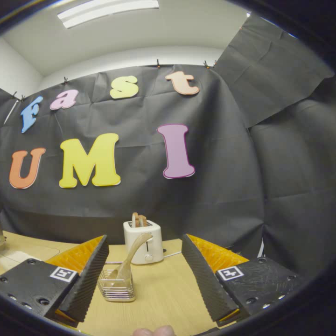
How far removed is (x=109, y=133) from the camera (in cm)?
77.9

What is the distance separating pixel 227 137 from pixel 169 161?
1.161ft

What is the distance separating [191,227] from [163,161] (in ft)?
1.269

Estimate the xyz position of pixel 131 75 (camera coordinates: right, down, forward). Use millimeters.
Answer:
(-229, -799, 936)

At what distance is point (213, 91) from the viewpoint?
0.859m

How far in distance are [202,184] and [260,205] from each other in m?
0.337

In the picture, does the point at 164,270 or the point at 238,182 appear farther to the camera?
the point at 238,182

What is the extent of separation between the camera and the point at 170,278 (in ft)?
1.070

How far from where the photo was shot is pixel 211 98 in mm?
843

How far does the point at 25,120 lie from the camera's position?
29.51 inches

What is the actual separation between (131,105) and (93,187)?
22.77 inches

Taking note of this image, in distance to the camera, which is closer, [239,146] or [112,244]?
[112,244]

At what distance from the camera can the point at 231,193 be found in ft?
2.298

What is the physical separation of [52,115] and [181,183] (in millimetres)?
1004

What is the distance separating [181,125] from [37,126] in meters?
0.980

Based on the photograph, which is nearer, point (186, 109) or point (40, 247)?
point (40, 247)

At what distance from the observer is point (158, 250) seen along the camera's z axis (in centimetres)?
44.5

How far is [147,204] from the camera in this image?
69.1 cm

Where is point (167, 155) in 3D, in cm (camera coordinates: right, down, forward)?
(-0.2, -6.9, 74.7)

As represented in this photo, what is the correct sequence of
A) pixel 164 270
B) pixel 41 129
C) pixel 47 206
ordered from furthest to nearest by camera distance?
pixel 41 129 > pixel 47 206 > pixel 164 270

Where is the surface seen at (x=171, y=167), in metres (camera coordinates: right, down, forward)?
(0.015, -0.003, 0.731)

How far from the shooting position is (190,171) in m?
0.732

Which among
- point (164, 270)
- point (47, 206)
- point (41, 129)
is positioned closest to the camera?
point (164, 270)
